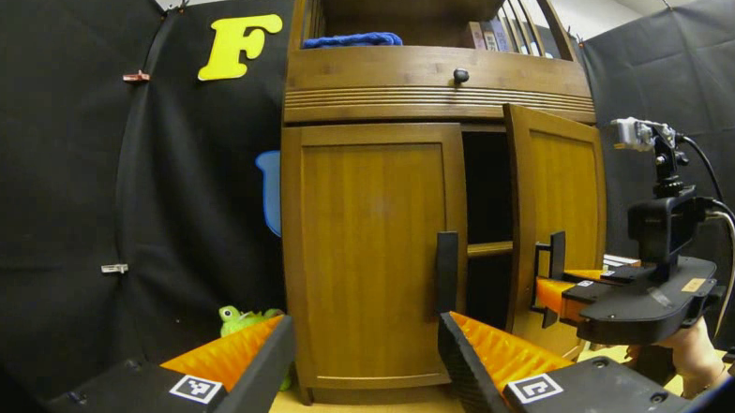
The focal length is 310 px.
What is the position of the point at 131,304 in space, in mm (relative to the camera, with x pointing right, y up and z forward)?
(-809, -418, 754)

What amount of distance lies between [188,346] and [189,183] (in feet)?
2.16

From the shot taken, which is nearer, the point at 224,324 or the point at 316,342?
the point at 316,342

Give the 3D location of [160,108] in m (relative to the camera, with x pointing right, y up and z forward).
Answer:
(-0.708, 0.361, 0.794)

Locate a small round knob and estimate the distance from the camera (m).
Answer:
(460, 76), 0.411 m

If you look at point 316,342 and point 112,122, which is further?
point 112,122

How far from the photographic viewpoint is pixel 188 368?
0.275ft

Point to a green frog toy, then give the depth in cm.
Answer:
(240, 319), 53.1 cm

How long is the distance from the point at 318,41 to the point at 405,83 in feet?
0.69

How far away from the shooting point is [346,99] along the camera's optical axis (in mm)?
434

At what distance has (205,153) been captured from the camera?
0.84 meters

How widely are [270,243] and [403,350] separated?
584 millimetres

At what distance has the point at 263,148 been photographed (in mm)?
870

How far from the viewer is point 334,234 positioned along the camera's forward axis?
44.1 centimetres

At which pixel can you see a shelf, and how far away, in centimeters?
(490, 248), 46.6 centimeters

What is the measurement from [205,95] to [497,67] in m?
0.88

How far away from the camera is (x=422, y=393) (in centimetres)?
48.4

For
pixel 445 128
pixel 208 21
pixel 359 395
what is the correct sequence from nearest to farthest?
pixel 445 128 < pixel 359 395 < pixel 208 21

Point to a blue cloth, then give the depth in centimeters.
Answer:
[352, 39], 47.7 centimeters

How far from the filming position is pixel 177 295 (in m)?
0.83

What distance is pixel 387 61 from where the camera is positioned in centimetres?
43.5
